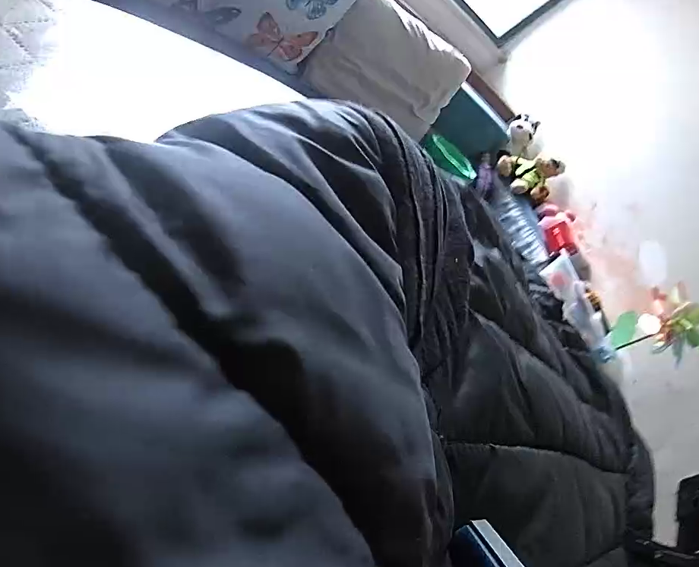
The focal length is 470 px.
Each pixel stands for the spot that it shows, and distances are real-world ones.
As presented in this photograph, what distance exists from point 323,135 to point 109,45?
12.44 inches

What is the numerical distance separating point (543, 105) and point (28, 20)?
357.8 centimetres

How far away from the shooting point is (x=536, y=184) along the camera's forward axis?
296.6cm

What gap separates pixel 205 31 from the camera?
1.566m

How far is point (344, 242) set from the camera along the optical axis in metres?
0.093

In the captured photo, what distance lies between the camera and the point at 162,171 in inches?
2.88

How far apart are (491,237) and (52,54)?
1.024ft

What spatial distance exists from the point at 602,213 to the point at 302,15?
6.718ft

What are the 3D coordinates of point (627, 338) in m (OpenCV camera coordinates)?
(1.469, 0.198, 2.135)

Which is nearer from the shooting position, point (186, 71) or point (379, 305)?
point (379, 305)

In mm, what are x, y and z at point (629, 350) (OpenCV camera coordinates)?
(1553, 265, 2223)

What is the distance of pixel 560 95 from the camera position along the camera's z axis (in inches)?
121.09

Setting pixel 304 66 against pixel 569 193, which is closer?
pixel 304 66

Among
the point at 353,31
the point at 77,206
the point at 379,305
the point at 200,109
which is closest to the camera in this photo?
the point at 77,206

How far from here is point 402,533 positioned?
0.072 meters

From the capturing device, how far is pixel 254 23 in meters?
1.676

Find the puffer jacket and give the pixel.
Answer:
[118,441]

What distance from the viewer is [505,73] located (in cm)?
350.7

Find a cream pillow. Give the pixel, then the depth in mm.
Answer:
[391, 61], 2043 mm
